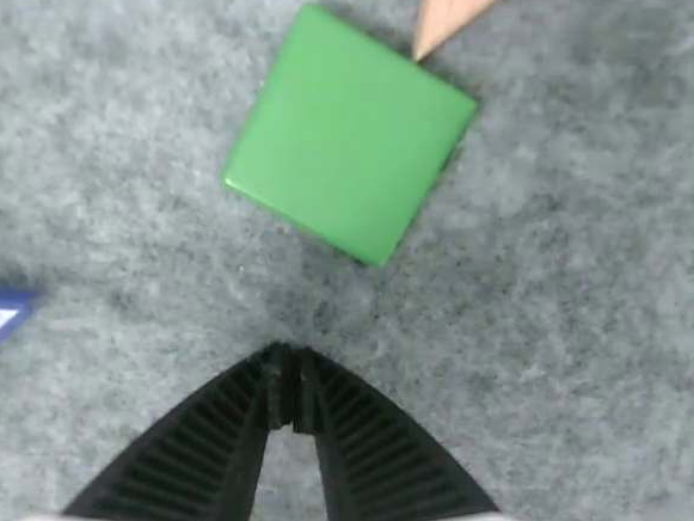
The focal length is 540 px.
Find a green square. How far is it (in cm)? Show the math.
Location: (351, 130)
Edges: (294, 223), (392, 51)
Size in the image = √((392 - 294)² + (223 - 51)²) = 198 px
Actual size ≈ 3.4 cm
Distance from the camera = focal length × actual size / size in the image = 540 × 3.4 / 198 = 9.3 cm
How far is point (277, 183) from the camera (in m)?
0.098
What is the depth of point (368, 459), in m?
0.089
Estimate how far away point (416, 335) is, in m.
0.116
